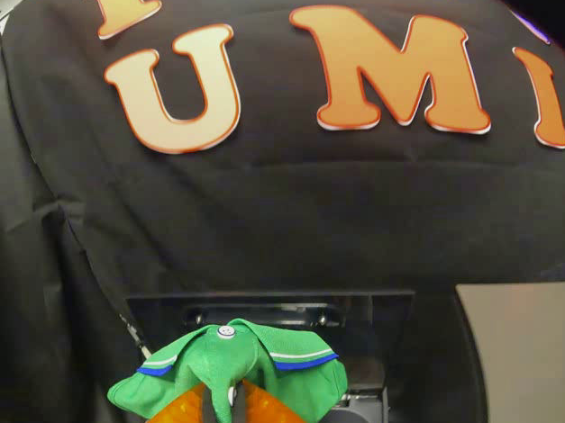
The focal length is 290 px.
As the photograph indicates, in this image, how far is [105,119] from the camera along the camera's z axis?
56.4cm

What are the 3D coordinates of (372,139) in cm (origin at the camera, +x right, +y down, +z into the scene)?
(17.9, -16.4, 53.2)

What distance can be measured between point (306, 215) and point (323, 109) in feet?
0.848

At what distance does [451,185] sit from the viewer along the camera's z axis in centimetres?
54.0

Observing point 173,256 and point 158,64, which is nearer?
point 158,64

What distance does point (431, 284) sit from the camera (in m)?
0.644

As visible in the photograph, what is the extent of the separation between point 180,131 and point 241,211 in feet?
0.796

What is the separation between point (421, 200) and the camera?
56.8 cm

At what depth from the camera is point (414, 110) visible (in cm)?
48.5

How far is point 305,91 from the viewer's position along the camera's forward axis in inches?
19.88

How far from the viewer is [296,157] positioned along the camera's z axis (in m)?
0.573

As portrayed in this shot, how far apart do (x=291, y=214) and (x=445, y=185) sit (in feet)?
1.150

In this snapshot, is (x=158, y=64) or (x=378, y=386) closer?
(x=378, y=386)

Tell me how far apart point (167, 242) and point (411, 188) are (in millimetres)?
606

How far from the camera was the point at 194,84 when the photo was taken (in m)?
0.517

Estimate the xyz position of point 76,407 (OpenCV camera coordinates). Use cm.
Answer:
(-57.5, 63.3, 48.0)
